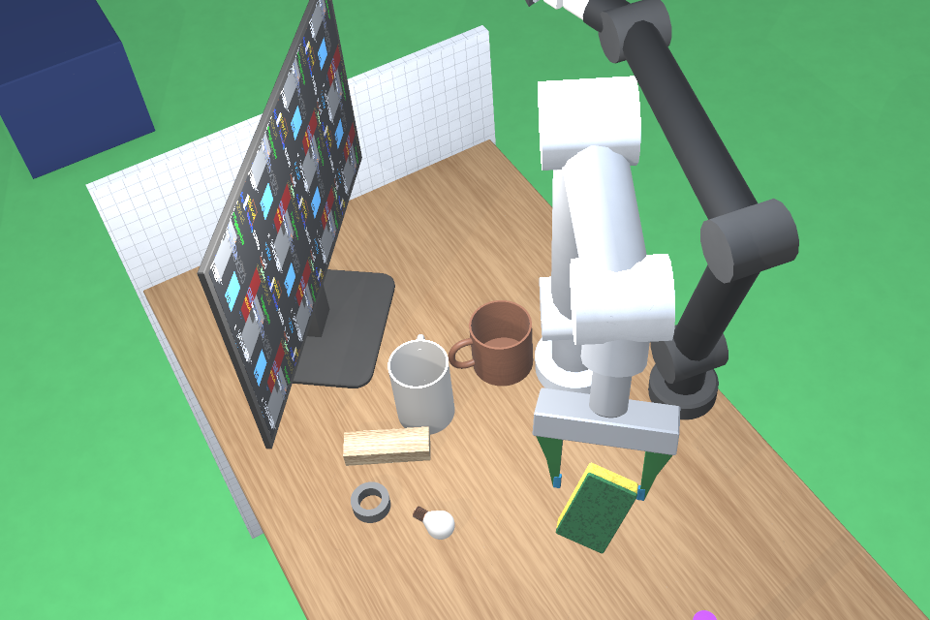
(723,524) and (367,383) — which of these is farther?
(367,383)

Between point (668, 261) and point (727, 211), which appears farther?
point (727, 211)

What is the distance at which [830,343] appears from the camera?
2576 millimetres

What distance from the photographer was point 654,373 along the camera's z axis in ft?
4.903

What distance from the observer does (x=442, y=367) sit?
4.873ft

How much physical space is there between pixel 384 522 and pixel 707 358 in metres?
0.478

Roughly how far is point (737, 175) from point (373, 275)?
26.18 inches

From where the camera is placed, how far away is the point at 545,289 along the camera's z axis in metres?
1.416

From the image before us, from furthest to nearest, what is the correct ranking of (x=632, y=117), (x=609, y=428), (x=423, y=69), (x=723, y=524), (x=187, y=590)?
(x=187, y=590) > (x=423, y=69) > (x=723, y=524) > (x=609, y=428) > (x=632, y=117)

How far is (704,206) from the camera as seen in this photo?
3.952 feet

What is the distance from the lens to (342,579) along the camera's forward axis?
1365 millimetres

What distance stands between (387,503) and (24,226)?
204.5cm

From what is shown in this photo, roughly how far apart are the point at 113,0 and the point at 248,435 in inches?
106.34

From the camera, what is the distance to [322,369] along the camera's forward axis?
157.0 centimetres

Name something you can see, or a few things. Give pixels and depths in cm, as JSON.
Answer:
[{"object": "mug", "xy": [498, 332], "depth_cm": 158.3}, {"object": "bulb", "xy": [436, 522], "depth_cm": 136.8}]

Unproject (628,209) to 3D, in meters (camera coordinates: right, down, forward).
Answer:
(0.159, -0.098, 1.042)

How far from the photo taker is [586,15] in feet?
4.898

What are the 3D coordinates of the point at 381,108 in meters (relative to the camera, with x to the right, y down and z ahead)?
(-0.134, -0.323, 1.708)
